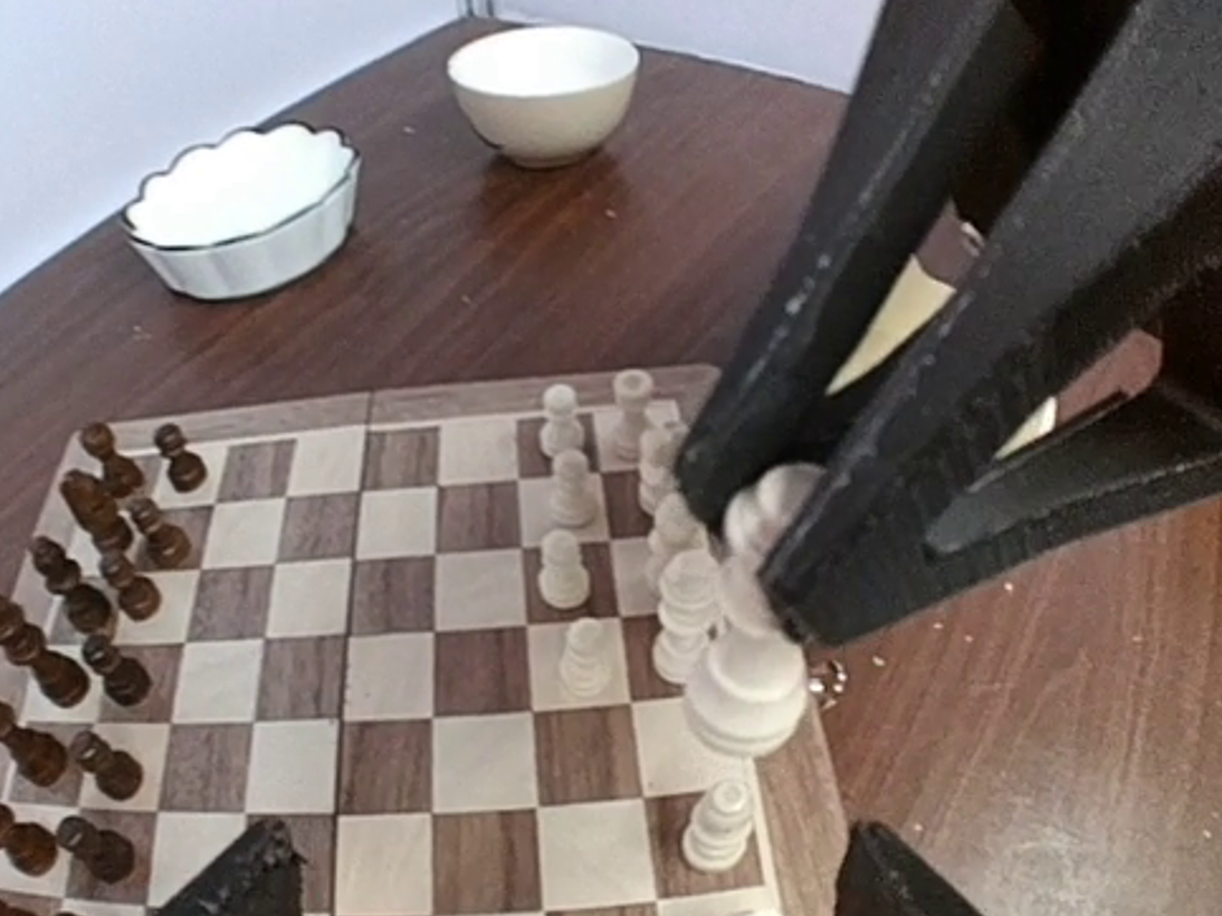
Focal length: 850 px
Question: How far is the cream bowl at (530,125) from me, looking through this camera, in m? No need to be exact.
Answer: 0.47 meters

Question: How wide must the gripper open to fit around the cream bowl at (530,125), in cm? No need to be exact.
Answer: 10 centimeters

